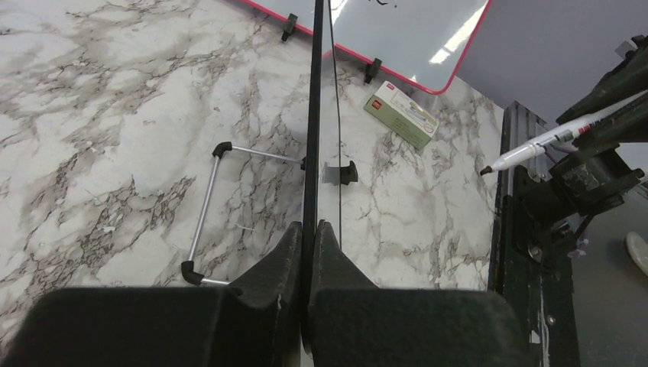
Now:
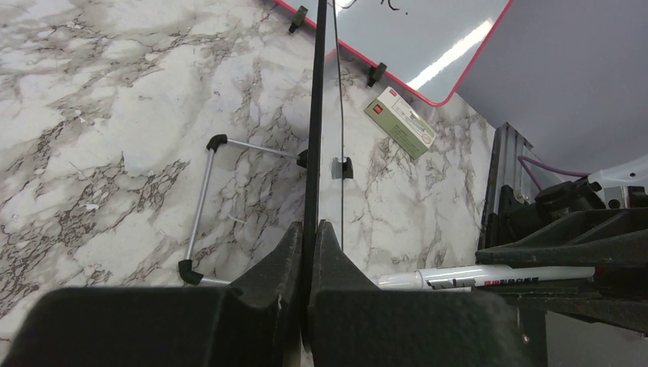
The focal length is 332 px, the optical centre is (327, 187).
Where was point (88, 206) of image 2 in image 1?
[105, 229]
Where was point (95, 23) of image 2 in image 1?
[98, 58]
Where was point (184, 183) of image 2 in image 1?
[192, 198]
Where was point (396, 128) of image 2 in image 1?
[397, 121]
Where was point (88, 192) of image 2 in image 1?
[104, 216]
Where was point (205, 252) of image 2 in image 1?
[217, 261]
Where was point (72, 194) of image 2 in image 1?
[90, 219]
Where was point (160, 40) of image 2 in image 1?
[159, 66]
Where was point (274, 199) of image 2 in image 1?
[280, 204]
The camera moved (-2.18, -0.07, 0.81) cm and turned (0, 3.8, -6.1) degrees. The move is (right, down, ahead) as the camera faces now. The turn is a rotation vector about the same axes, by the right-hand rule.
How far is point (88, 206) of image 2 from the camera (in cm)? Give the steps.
In image 1: (105, 229)
Lens distortion: small
Corrected for the turn = (105, 229) rotated by (0, -3.8, 6.1) degrees = (68, 205)
Shift in x = 68 - 88 = -20 px
Pixels from centre = 68 - 327 = -259 px
Depth = (focal length · move right - pixels from centre · move ahead) / shift = (332 · (-2.18) - (-259) · 0.81) / (-20) = (-723.76 - (-209.79)) / (-20) = -513.97 / (-20) = 25.7 cm
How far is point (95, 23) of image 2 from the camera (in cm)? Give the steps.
In image 1: (98, 58)
Lens distortion: small
Corrected for the turn = (98, 58) rotated by (0, -3.8, 6.1) degrees = (80, 26)
Shift in x = 80 - 95 = -15 px
Pixels from centre = 80 - 327 = -247 px
Depth = (focal length · move right - pixels from centre · move ahead) / shift = (332 · (-2.18) - (-247) · 0.81) / (-15) = (-723.76 - (-200.07)) / (-15) = -523.69 / (-15) = 34.9 cm
